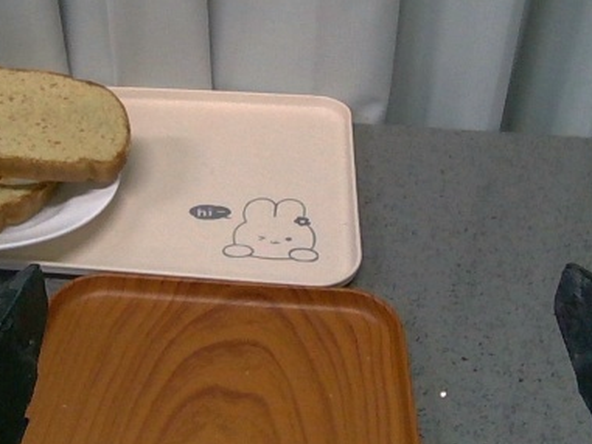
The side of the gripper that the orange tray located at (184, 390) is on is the left.
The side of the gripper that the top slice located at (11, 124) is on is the left.
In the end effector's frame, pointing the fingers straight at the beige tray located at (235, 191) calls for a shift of 12 mm left and 227 mm down.
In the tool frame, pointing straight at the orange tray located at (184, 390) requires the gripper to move down.
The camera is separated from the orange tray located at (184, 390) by 353 mm.
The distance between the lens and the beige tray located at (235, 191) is 518 mm.
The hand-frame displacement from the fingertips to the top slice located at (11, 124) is 177 mm left, 150 mm down and 326 mm forward.
